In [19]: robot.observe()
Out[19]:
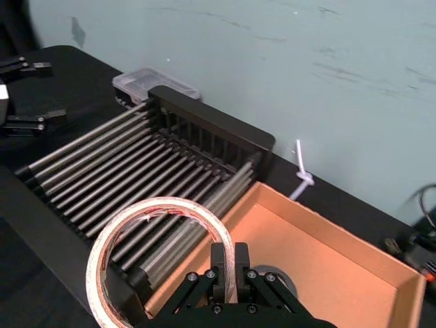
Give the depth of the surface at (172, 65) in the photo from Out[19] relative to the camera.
Seen from the camera, the surface at (172, 65) in the photo from Out[19] lies at a depth of 51.6 centimetres.
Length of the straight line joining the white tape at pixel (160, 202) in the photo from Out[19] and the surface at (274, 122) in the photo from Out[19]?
The real-world distance between the white tape at pixel (160, 202) in the photo from Out[19] and the surface at (274, 122) in the photo from Out[19] is approximately 29.0 centimetres.
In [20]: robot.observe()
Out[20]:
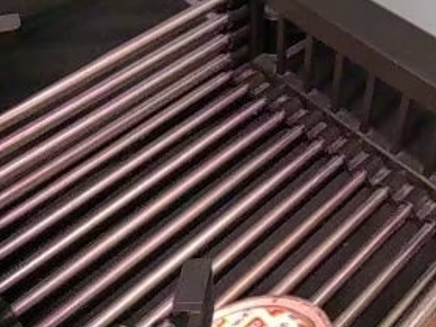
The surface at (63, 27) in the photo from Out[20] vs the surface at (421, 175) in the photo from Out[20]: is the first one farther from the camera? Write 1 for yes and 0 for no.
1
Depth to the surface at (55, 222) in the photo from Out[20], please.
Relative to the camera, the surface at (55, 222) in the photo from Out[20] sits at a depth of 33.7 centimetres.
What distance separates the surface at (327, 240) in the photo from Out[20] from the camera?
The distance between the lens and the surface at (327, 240) in the photo from Out[20] is 31.4 centimetres.
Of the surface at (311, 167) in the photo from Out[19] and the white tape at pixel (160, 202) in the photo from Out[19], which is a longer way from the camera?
Out of the surface at (311, 167) in the photo from Out[19] and the white tape at pixel (160, 202) in the photo from Out[19], the one further from the camera is the surface at (311, 167) in the photo from Out[19].
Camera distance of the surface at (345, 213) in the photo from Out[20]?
Measured from the camera, the surface at (345, 213) in the photo from Out[20] is 33.5 centimetres away.
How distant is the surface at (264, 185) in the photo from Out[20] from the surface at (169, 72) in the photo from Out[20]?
A straight line from the surface at (169, 72) in the photo from Out[20] to the surface at (264, 185) in the photo from Out[20] would be 8.4 centimetres long.
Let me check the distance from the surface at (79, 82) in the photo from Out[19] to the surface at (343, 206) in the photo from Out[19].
Taking depth into account, the surface at (79, 82) in the photo from Out[19] and the surface at (343, 206) in the photo from Out[19] are 58.6 centimetres apart.
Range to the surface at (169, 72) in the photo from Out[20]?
The camera sees the surface at (169, 72) in the photo from Out[20] at a depth of 35.4 centimetres.
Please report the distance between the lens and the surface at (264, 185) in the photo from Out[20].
In camera coordinates, the surface at (264, 185) in the photo from Out[20] has a depth of 33.9 centimetres.
